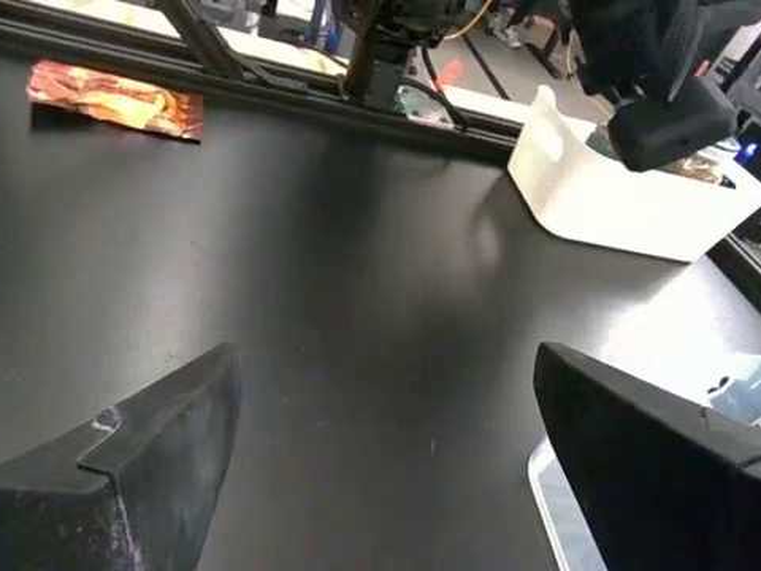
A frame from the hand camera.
### In the end effector's frame, what is the left/right and up/down move toward the orange-red packet in centimetres? No need to be exact.
Left by 18 centimeters / up by 5 centimeters

### If the hand keeps moving straight where it points, how far until the fingertips are level with the orange-red packet in centimetres? No need to be exact.
Approx. 33 centimeters

